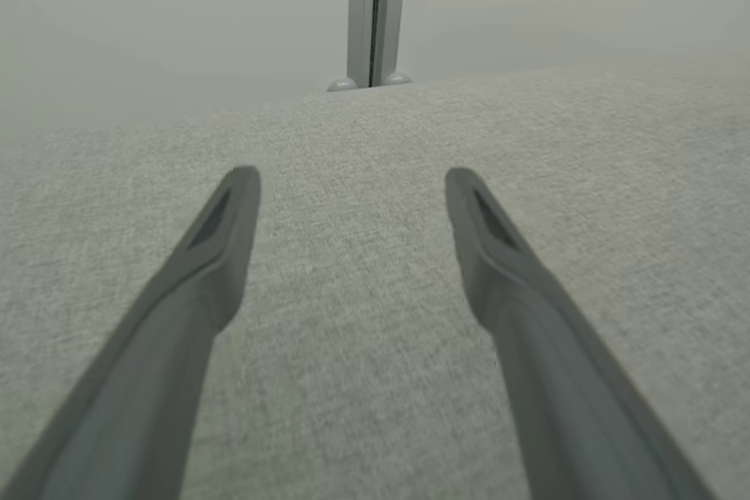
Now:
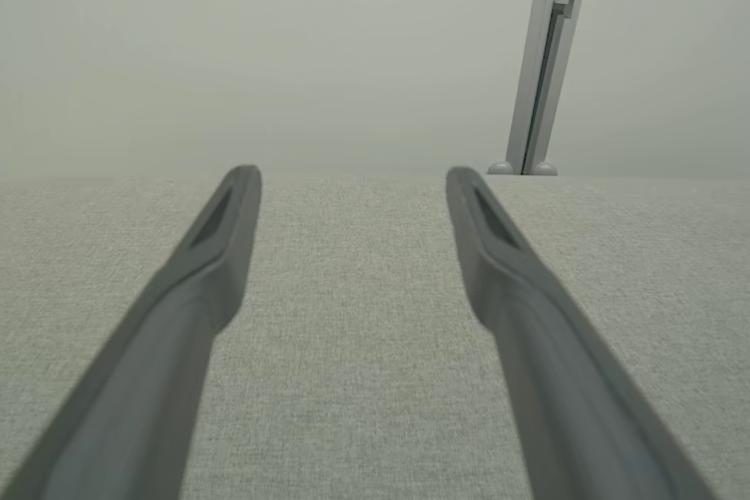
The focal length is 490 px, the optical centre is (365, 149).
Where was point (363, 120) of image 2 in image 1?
[127, 42]
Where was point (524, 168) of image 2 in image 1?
[372, 78]
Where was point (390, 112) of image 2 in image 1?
[169, 25]
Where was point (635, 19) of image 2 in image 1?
out of view
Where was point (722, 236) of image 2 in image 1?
[701, 140]
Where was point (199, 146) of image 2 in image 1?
out of view
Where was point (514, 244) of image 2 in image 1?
on the gripper
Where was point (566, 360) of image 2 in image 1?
on the gripper
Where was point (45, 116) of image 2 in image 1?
out of view
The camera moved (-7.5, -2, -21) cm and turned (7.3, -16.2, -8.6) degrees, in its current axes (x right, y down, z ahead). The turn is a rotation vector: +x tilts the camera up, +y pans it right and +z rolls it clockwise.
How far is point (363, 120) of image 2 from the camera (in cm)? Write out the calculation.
In image 1: (127, 42)
Lens distortion: small
Without the rotation = (127, 42) rotated by (-7.3, 16.2, 8.6) degrees = (296, 91)
Parallax in x = 296 - 363 = -67 px
Pixels from centre = 296 - 365 = -69 px
Depth = (focal length · move right - pixels from centre · move ahead) / parallax = (490 · (-7.5) - (-69) · (-21)) / (-67) = (-3675 - 1449) / (-67) = -5124 / (-67) = 76.5 cm
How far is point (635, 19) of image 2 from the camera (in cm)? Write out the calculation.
In image 1: out of view, so can't triangulate
Estimated depth ≈ 69.0 cm
